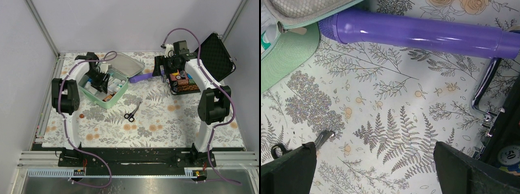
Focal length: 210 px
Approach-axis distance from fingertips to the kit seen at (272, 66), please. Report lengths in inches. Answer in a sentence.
The remaining forward travel before the fingers are even with the kit seen at (272, 66) is 6.7 inches.

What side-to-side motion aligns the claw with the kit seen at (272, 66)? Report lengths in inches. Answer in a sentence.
Measured left/right from the fingertips, the kit seen at (272, 66) sits 5.8 inches to the left.

